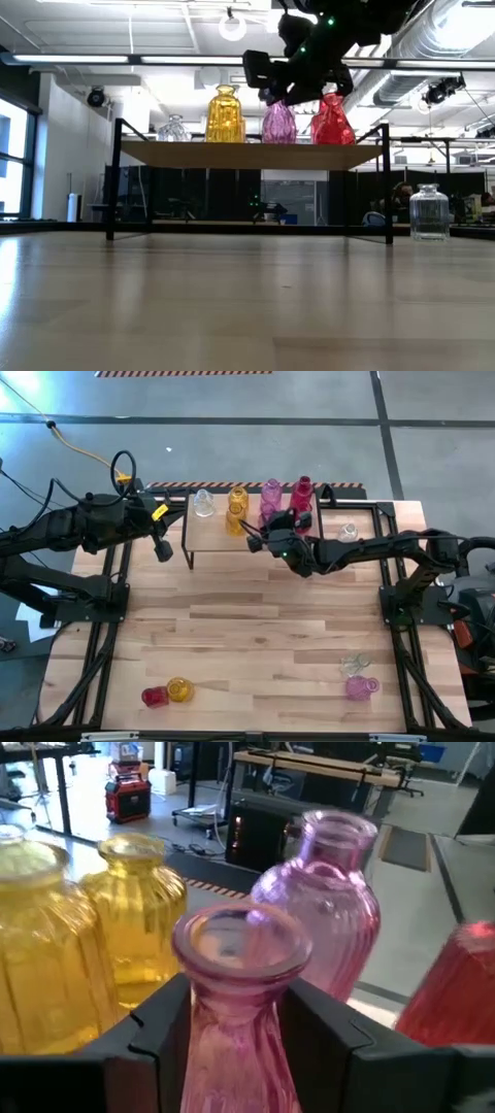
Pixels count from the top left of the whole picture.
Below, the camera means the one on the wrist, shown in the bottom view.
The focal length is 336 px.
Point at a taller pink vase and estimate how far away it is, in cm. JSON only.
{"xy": [336, 897], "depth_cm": 13.7}
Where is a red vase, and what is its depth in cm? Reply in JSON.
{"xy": [477, 989], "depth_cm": 13.6}
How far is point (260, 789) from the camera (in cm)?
324.4
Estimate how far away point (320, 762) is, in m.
2.487
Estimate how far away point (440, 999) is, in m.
0.153
